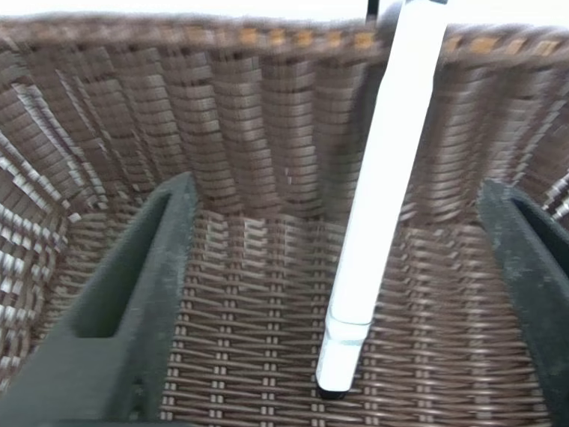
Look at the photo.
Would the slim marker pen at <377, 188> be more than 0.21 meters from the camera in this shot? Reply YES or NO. NO.
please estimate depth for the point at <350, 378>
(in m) 0.188
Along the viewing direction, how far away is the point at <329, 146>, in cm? 20.8
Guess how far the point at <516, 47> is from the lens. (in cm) 16.5
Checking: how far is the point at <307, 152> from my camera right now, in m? 0.213
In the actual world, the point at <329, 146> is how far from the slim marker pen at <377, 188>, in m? 0.052
